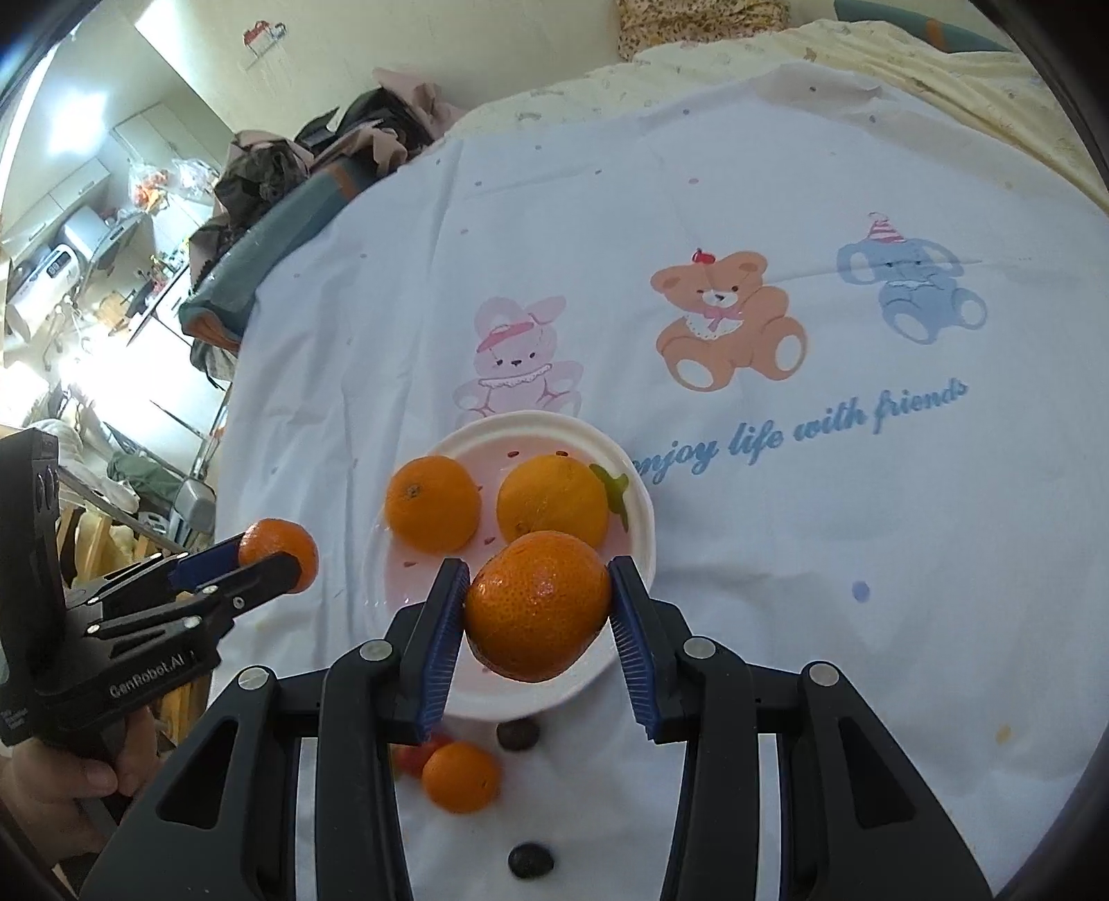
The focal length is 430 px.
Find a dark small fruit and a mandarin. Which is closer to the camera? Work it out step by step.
Dark small fruit: at (521, 733), depth ≈ 19.5 cm
Mandarin: at (537, 605), depth ≈ 9.7 cm
Comparison: 9.7 < 19.5
Closer to the camera: mandarin
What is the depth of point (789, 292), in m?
0.249
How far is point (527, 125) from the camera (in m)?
0.587
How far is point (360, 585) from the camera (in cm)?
28.9
